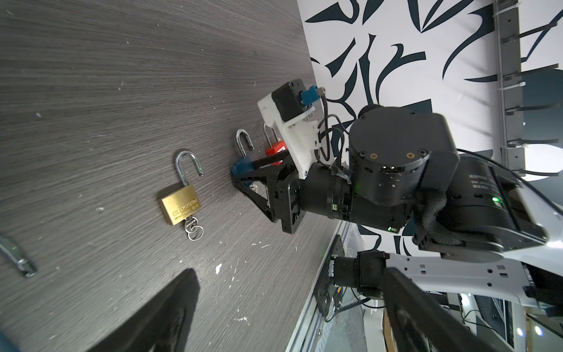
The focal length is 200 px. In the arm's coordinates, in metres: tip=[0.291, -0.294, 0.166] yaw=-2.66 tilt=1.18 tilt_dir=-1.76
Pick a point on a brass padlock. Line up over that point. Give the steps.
Brass padlock: at (180, 203)
Going straight down, the gripper lands at: (139, 266)
Offset right in the image ≈ 0.020 m
Offset up in the image ≈ 0.053 m
Image right, in the arm's axes = (cos(yaw), sin(yaw)) = (cos(-2.66), sin(-2.66)) = (-0.886, -0.463)
Image up, in the arm's axes = (-sin(yaw), cos(yaw)) = (0.463, -0.886)
Move = offset right × image right + offset up × image up = 0.020 × (-0.886, -0.463) + 0.053 × (0.463, -0.886) = (0.007, -0.056) m
Goal = tip + move = (0.291, -0.294) + (0.007, -0.056) = (0.298, -0.350) m
Distance to move = √(0.007² + (-0.056)²) = 0.056 m
Lined up before moving (within 0.02 m)? 0.056 ≥ 0.02, so no
